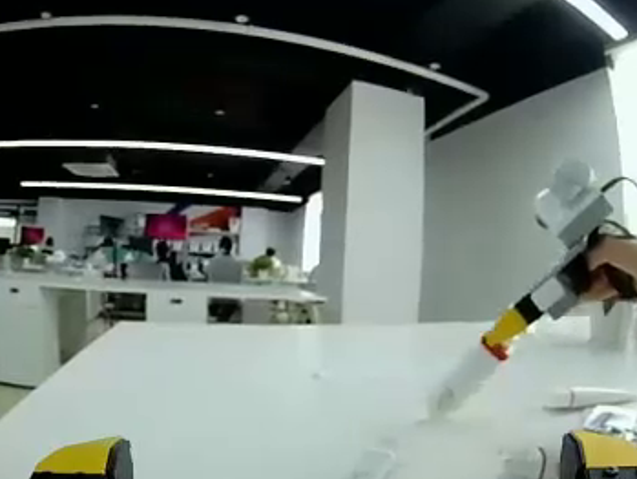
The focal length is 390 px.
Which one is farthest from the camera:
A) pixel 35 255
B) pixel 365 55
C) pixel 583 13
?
pixel 35 255

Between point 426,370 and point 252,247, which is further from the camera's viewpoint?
point 252,247

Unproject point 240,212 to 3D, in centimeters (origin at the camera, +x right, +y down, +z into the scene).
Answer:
(-110.2, -37.6, 535.9)

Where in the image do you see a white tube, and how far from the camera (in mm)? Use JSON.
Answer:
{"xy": [365, 478], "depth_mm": 244}

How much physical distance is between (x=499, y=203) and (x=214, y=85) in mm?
2903

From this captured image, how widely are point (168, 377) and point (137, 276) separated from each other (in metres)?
2.906

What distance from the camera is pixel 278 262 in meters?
5.309

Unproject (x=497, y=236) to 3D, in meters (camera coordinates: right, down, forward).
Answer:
(1.601, -0.040, 3.214)

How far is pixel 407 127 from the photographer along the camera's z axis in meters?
3.239

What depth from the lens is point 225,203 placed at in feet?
17.727

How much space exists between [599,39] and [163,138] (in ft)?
15.857

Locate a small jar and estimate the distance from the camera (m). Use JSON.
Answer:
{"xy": [524, 465], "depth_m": 0.258}

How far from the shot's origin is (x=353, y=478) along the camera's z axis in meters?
0.245

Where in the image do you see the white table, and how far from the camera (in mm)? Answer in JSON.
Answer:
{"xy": [192, 426], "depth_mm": 379}

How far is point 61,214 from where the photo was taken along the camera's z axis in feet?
16.418

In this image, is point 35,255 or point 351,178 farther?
point 35,255

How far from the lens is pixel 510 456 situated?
0.903 ft

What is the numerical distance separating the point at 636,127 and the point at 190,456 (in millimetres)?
2912

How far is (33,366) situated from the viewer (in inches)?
78.52

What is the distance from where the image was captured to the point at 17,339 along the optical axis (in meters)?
1.947
